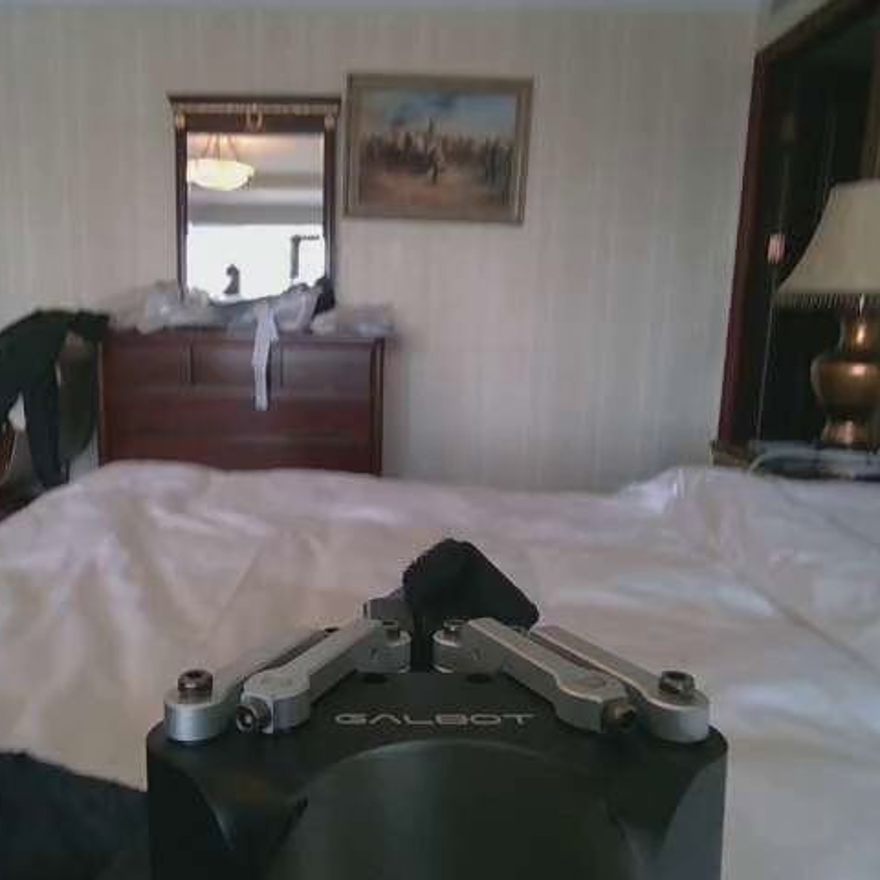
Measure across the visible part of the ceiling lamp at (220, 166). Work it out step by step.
Physical size ≈ 20.9 cm
Opposite edges: (201, 186), (235, 153)
Size in pixels = √((235 − 201)² + (186 − 153)²) = 47 px
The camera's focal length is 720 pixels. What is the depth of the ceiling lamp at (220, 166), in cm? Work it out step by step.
Distance = focal length × physical size ÷ size in pixels = 720 × 20.9 ÷ 47 = 320.2 cm
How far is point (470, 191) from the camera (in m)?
3.192
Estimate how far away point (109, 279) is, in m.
3.280
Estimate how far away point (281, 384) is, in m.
2.860
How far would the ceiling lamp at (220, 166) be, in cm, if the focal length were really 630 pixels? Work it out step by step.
Distance = focal length × physical size ÷ size in pixels = 630 × 20.9 ÷ 47 = 280.1 cm
